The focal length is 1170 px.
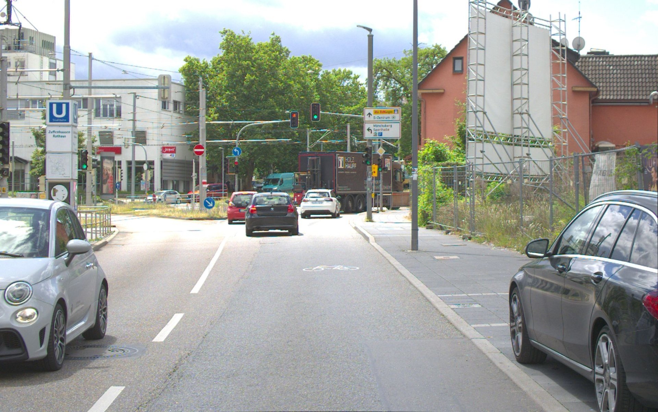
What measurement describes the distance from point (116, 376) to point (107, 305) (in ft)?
7.29

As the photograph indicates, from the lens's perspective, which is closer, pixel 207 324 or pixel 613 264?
pixel 613 264

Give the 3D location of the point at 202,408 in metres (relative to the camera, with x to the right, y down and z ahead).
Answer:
(-0.91, 1.51, 8.63)

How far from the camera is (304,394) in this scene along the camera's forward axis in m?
8.95

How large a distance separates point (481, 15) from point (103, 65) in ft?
152

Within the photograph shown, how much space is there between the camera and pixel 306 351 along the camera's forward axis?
37.7 feet

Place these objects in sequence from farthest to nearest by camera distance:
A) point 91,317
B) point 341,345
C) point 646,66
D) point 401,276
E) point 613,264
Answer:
point 646,66
point 401,276
point 341,345
point 91,317
point 613,264

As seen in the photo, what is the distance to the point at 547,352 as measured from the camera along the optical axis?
9.28m

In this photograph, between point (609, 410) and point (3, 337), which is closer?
point (609, 410)

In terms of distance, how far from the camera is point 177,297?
18.4 m

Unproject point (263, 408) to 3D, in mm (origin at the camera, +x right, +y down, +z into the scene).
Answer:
(-465, 1492, 8552)

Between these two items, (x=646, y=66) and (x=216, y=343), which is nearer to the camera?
(x=216, y=343)

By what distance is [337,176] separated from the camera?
69.6 meters

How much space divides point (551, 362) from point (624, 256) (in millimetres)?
2500

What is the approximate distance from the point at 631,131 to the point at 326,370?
58.9 meters

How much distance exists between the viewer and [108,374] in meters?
10.3

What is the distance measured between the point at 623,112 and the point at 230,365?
2310 inches

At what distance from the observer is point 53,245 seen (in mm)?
11712

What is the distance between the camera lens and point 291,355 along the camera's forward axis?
1128 centimetres

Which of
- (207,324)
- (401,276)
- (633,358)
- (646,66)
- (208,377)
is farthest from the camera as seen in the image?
(646,66)

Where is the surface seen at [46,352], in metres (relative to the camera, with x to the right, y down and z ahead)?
(-2.36, 1.26, 9.92)

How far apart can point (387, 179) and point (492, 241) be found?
117ft

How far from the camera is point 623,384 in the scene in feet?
22.5
